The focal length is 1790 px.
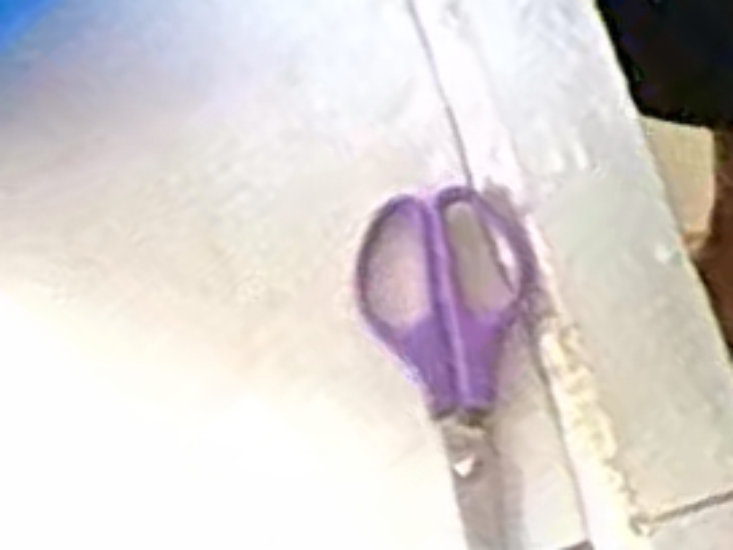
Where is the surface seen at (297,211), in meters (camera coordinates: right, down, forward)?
(-0.023, -0.021, 0.607)

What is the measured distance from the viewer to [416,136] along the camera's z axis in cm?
61.2

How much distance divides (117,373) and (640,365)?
0.560 feet

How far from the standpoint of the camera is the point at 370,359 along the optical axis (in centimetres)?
60.4

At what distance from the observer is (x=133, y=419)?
59.0 centimetres

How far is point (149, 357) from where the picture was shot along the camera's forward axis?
1.952 ft

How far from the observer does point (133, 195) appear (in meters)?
0.61

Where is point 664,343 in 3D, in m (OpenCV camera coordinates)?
(0.098, 0.023, 0.588)

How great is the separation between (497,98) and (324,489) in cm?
14.3

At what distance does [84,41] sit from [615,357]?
8.74 inches

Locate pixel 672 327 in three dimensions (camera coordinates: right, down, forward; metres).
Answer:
(0.101, 0.017, 0.588)

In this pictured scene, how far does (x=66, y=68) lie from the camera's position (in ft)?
2.09

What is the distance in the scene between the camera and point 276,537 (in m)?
0.59

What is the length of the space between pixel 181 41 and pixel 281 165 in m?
0.07

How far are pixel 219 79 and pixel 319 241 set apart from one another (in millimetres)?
74

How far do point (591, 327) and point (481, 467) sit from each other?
0.06m

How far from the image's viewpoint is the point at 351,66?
632 millimetres

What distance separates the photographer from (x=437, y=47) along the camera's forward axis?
614 millimetres
